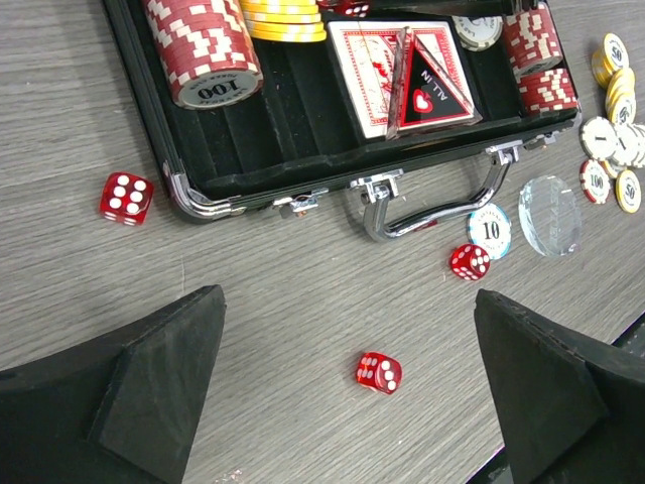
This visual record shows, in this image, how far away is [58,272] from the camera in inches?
7.21

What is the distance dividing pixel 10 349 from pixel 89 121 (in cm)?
9.8

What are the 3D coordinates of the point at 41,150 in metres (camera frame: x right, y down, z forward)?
(-0.115, -0.038, 0.188)

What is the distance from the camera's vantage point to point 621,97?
376 millimetres

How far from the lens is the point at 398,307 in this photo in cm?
25.3

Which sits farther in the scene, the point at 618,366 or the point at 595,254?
the point at 595,254

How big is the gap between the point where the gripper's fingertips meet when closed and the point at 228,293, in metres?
0.082

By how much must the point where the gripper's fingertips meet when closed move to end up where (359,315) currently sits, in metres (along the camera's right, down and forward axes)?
(0.012, 0.022, 0.092)

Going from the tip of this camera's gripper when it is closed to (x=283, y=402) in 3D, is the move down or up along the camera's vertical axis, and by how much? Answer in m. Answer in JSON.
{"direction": "down", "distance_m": 0.060}

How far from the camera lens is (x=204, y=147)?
0.208 meters

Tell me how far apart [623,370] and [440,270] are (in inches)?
7.99

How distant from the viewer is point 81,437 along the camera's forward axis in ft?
0.248

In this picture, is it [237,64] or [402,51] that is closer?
[237,64]

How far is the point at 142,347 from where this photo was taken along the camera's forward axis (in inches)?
3.76

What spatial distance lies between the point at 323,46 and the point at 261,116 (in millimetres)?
53

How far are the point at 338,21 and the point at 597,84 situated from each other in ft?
0.987

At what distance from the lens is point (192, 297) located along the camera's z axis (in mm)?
131

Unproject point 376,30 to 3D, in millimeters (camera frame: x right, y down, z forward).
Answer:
(31, -119, 244)

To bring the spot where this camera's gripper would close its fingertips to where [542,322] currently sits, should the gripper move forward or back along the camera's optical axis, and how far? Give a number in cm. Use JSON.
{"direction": "back", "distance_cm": 4.8}

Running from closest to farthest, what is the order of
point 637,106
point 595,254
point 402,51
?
point 402,51 < point 595,254 < point 637,106

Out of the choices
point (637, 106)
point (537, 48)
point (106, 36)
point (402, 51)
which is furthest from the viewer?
point (637, 106)

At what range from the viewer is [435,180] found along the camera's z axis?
0.281 m

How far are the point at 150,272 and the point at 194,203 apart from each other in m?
0.044

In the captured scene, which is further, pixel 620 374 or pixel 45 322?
pixel 45 322

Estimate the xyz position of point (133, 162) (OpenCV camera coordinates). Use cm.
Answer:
(-8.5, -3.6, 20.2)

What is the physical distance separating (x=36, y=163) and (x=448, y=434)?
9.89 inches

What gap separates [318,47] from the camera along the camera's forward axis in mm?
232
